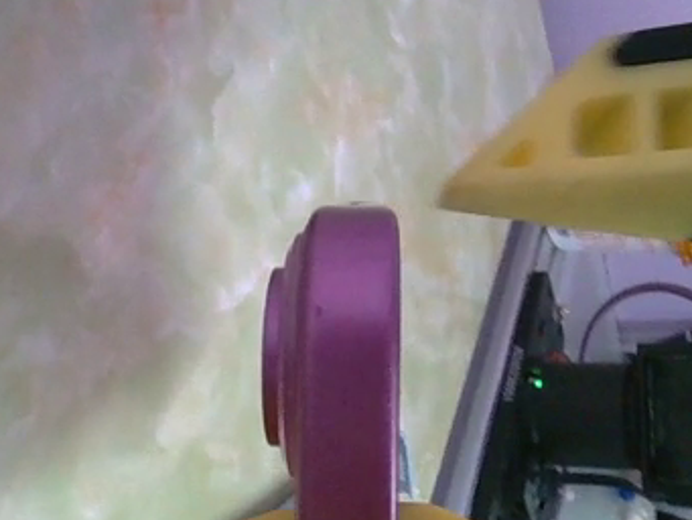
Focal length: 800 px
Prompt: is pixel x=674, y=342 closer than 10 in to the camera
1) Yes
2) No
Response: 2)

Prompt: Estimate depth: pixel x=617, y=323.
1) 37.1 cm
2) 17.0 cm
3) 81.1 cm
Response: 3)

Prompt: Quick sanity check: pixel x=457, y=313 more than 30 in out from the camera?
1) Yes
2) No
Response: 2)

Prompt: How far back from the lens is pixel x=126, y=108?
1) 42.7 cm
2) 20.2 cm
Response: 2)

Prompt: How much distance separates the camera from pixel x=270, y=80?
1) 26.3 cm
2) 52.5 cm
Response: 1)

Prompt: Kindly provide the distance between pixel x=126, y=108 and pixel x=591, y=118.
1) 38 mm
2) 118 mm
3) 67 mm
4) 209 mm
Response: 2)

